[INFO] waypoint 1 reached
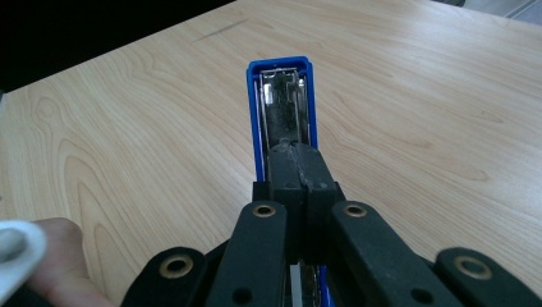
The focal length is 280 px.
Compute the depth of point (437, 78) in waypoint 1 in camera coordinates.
About 26.6 cm.
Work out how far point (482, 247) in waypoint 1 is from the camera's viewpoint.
15.9 cm from the camera.
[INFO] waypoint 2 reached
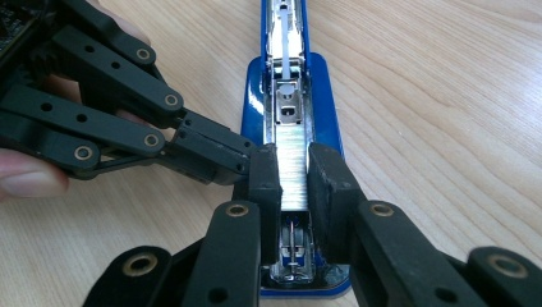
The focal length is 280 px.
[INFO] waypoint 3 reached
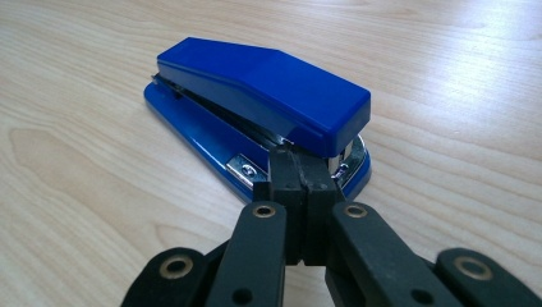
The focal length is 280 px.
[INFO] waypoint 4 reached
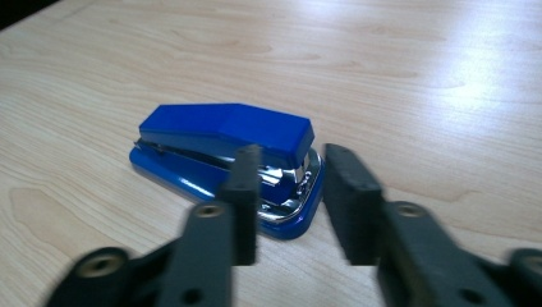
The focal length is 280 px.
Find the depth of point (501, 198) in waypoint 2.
It's about 13.6 cm away.
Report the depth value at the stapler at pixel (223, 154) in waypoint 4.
Maybe 14.8 cm.
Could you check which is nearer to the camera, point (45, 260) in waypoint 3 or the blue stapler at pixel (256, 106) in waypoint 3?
The nearer one is the blue stapler at pixel (256, 106) in waypoint 3.
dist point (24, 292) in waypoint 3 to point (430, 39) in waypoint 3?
Around 26.5 cm, point to point.
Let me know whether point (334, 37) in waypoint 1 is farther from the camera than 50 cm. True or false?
False
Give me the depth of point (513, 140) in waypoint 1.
The depth is 20.8 cm.
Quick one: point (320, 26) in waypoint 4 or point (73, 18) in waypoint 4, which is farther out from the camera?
Point (73, 18) in waypoint 4 is the more distant one.
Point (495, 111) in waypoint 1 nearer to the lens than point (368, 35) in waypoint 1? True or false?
True
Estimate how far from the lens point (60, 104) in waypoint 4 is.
The depth is 26.7 cm.
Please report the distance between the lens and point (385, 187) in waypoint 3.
Around 13.0 cm.
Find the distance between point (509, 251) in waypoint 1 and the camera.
It's roughly 15.6 cm from the lens.
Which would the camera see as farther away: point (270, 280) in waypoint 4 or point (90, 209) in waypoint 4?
It would be point (90, 209) in waypoint 4.
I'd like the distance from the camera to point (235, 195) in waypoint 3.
It's 13.4 cm away.
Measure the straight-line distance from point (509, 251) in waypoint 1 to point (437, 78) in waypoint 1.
They're about 17.0 cm apart.
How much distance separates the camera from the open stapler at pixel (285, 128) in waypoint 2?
Around 11.0 cm.
